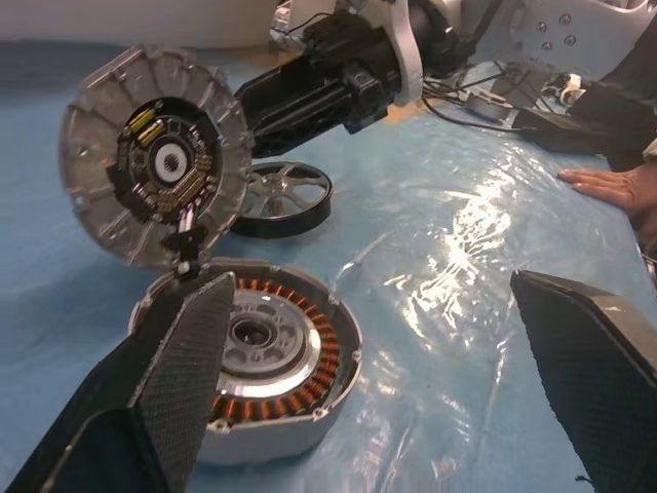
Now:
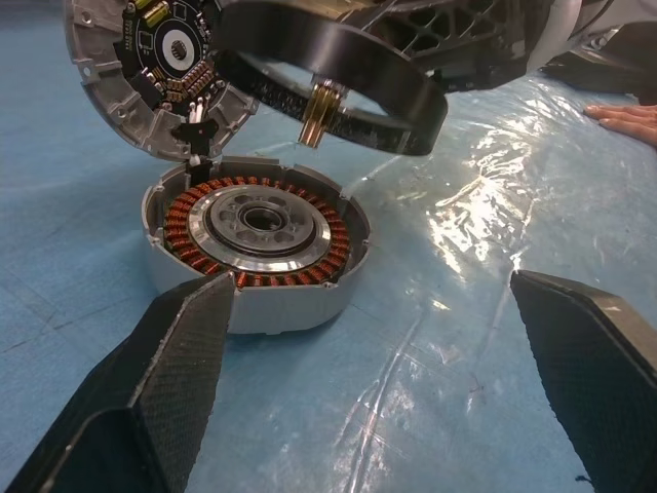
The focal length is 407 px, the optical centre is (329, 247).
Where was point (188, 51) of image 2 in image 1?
[180, 162]
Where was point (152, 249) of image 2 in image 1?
hidden
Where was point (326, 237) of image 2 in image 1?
[316, 347]
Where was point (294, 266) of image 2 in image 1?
[284, 387]
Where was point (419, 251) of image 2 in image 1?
[407, 344]
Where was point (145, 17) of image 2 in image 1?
[139, 138]
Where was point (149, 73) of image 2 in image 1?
[140, 189]
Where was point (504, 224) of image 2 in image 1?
[489, 307]
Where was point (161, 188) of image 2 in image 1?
[149, 301]
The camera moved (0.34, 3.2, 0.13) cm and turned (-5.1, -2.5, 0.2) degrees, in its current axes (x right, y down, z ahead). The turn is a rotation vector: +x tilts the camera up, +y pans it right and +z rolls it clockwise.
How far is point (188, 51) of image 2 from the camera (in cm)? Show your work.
Match in image 1: (180, 162)
Lens distortion: small
Corrected for the turn = (180, 162) rotated by (5.1, 2.5, -0.2) degrees = (196, 125)
Parallax in y = 125 - 51 = 74 px
Pixels from centre = 125 - 247 = -122 px
Depth = (focal length × move down - pixels from centre × move ahead) / parallax = (407 × 3.2 - (-122) × 0.13) / 74 = (1302.4 - (-15.86)) / 74 = 1318.26 / 74 = 17.8 cm
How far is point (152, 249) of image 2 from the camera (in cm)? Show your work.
Match in image 1: hidden, so can't triangulate
Estimated depth ≈ 14.4 cm
